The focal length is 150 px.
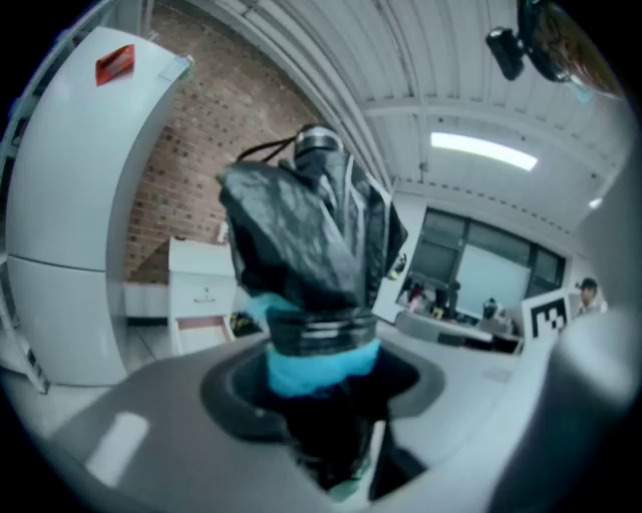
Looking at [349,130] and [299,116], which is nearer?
[299,116]

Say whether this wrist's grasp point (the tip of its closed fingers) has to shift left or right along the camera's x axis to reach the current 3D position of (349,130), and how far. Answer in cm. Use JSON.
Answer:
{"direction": "right", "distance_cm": 32.1}

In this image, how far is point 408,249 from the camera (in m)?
2.685

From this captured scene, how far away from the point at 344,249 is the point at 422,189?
3420 mm

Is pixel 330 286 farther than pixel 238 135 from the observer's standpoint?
No

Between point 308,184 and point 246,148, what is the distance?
4.602ft

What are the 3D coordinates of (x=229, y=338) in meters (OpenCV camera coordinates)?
(-0.533, 0.461, 0.715)

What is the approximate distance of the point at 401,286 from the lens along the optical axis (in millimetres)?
2710

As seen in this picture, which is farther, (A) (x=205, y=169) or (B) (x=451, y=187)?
(B) (x=451, y=187)

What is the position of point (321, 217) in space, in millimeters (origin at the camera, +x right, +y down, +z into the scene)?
(-1, -18, 68)

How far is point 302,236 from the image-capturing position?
0.064 metres

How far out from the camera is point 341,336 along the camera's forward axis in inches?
2.64

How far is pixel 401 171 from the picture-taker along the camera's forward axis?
2525mm

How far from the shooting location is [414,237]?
8.651 feet

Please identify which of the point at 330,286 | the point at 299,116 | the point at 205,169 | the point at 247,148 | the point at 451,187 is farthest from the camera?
the point at 451,187

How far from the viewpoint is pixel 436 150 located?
1.596 meters

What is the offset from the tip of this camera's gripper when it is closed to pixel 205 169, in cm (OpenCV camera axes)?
(-86.0, -68.3, 72.7)

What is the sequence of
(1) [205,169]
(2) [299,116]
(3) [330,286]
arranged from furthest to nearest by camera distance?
(2) [299,116], (1) [205,169], (3) [330,286]

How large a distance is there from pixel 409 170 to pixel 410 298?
2420 mm

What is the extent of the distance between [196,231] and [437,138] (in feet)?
8.014

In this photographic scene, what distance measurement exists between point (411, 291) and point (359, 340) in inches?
123.18

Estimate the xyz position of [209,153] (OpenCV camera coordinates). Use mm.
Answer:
(-825, -747, 811)

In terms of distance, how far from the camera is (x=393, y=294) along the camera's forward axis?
2.751 m

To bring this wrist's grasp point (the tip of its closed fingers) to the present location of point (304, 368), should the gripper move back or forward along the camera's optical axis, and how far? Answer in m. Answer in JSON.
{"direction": "back", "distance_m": 0.047}

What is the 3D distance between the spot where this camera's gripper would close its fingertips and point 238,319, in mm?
1619

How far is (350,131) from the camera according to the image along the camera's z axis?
5.186ft

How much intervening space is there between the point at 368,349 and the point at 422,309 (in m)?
3.190
